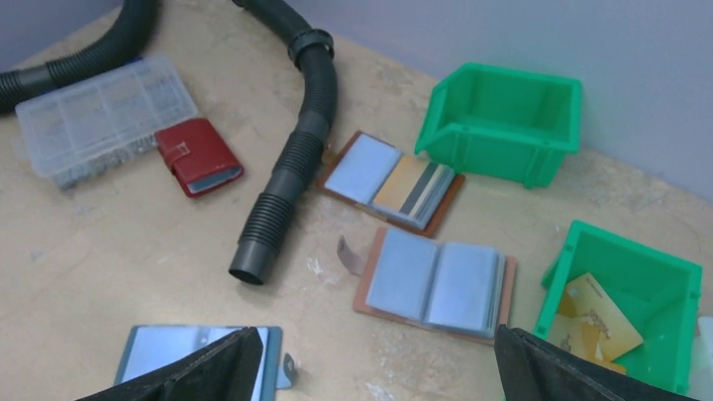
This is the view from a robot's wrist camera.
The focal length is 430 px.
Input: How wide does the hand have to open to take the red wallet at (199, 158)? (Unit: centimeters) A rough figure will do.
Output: About 8 cm
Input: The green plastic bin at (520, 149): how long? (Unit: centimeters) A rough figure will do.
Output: About 19 cm
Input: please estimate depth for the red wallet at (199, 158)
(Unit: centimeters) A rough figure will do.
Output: About 52 cm
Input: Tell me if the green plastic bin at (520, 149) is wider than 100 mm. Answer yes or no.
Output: Yes
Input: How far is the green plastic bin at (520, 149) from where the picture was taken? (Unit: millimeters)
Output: About 487 mm
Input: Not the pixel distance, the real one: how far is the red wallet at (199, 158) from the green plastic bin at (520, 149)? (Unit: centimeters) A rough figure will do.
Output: About 38 cm
